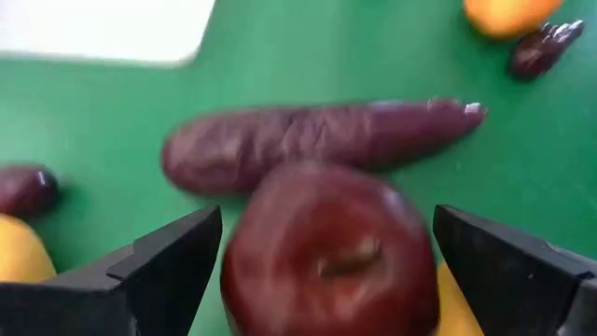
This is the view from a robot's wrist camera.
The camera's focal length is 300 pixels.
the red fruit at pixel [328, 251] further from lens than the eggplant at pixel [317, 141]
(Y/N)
N
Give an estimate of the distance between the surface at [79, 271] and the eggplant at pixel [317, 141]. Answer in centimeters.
9.2 cm
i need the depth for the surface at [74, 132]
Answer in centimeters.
17.8 cm
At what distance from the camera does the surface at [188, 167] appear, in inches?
5.0 in
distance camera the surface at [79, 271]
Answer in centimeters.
6.2 cm
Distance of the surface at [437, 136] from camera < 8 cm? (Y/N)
N
